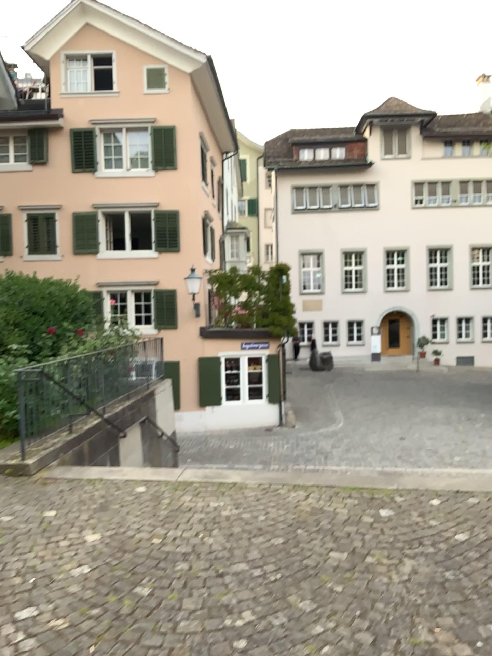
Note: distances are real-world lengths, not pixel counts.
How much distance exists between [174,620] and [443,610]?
1.42 m

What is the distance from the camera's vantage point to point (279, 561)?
11.5ft

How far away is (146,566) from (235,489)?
4.93ft

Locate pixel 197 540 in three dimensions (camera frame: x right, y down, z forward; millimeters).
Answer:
(-342, 1477, 3801)

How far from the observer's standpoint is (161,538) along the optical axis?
3.83 metres

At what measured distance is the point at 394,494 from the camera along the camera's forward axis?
4.64 meters

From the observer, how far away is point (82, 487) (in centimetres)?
489

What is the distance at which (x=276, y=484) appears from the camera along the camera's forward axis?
4.92 m

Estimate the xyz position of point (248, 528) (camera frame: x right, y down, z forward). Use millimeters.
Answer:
(11, 1467, 4016)

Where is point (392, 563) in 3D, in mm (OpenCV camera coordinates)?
(910, 1491, 3465)

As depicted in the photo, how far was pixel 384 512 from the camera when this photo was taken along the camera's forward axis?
426 cm

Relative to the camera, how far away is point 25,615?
9.51 ft

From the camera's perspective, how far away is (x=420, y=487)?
4.78 metres

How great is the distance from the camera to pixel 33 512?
4316 millimetres
